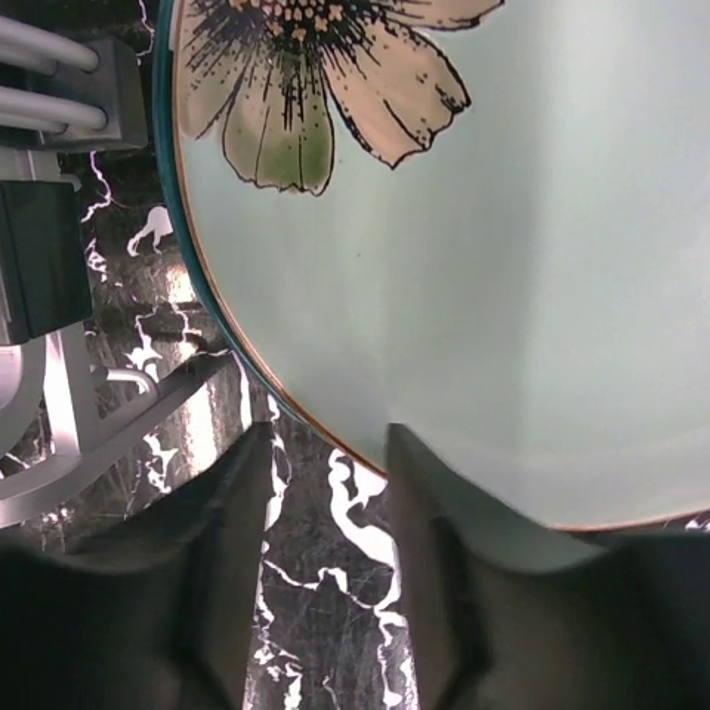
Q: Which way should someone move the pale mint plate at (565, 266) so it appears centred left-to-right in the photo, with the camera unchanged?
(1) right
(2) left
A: 2
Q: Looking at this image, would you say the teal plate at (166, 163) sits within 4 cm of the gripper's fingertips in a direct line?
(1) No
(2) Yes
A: 1
